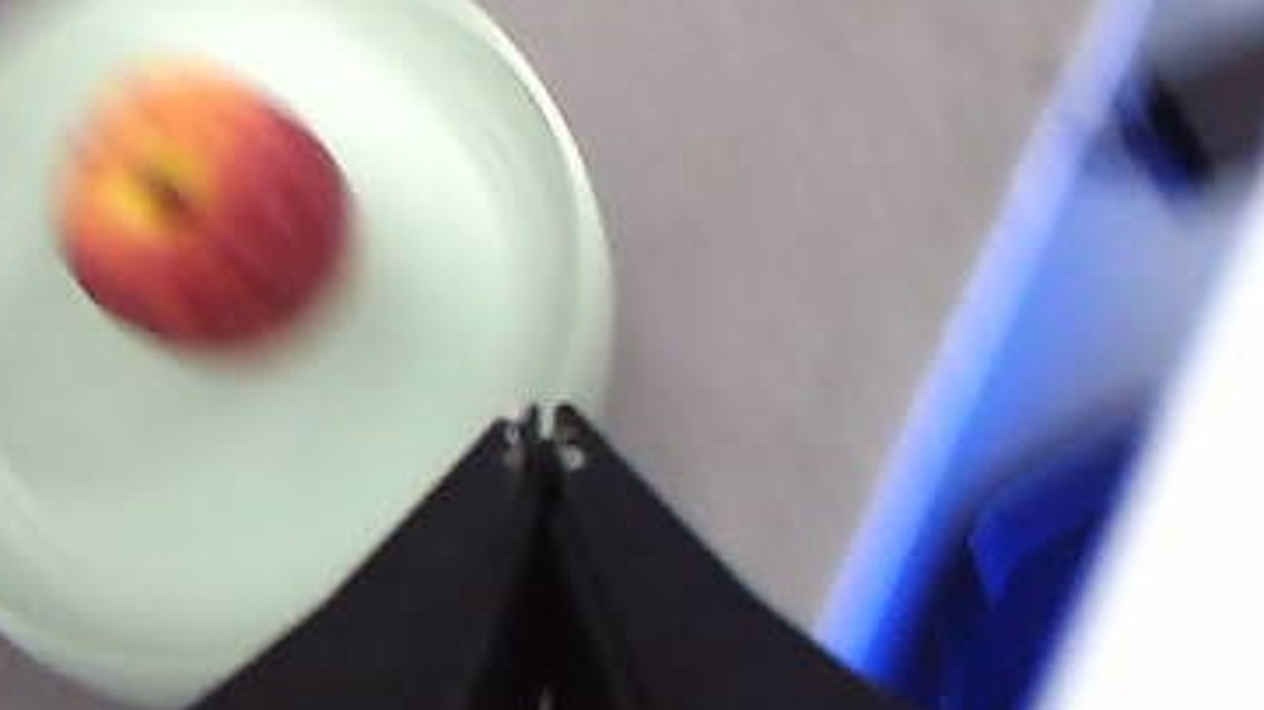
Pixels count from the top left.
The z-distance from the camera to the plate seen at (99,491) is 42.7 centimetres.
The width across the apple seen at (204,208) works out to 7.5 centimetres.
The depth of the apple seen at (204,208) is 38.6 centimetres.
